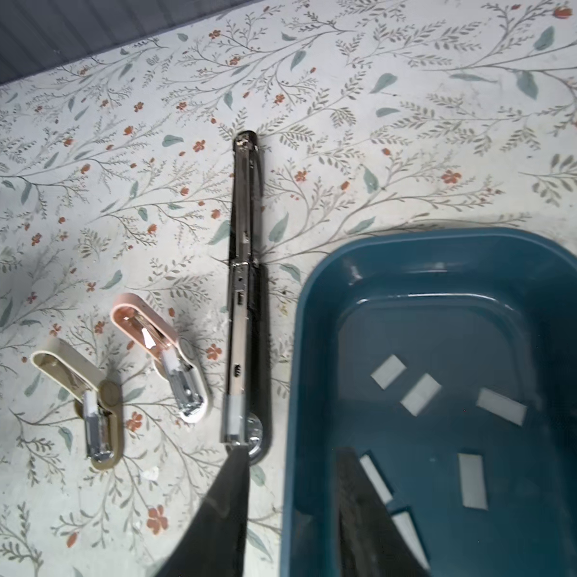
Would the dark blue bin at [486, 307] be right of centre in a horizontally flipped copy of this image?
no
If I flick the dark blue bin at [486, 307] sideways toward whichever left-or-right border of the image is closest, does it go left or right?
right
